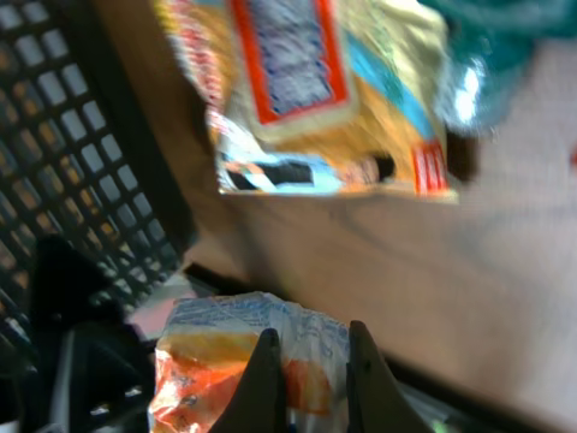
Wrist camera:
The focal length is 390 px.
Question: Which sits closer to the camera, the spot at pixel x=479, y=307 or the spot at pixel x=136, y=227, in this frame?
Answer: the spot at pixel x=479, y=307

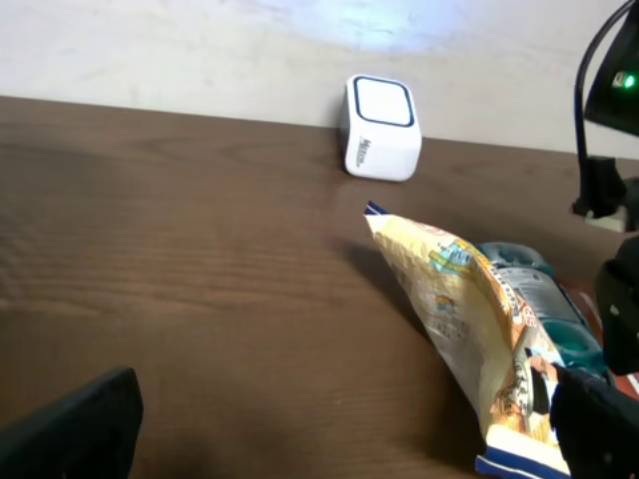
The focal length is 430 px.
Question: Which sits closer to the camera, the spot at pixel x=233, y=417 or the spot at pixel x=129, y=286, in this frame?
Answer: the spot at pixel x=233, y=417

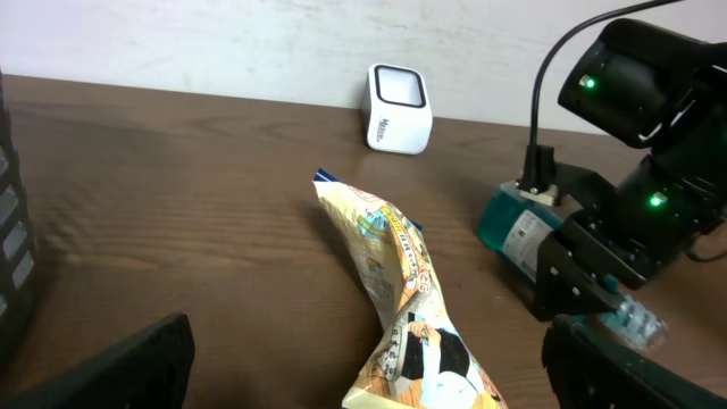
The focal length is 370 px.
Question: Which sits closer to the camera, the spot at pixel x=671, y=64 or the spot at pixel x=362, y=115, in this frame?
Answer: the spot at pixel x=671, y=64

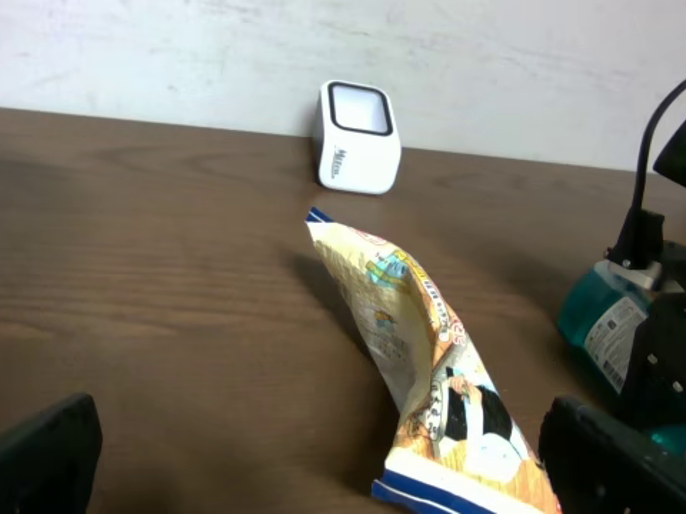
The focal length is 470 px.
Question: Which sits closer to the camera, the spot at pixel x=532, y=57 or the spot at pixel x=299, y=70, in this frame?
Answer: the spot at pixel x=299, y=70

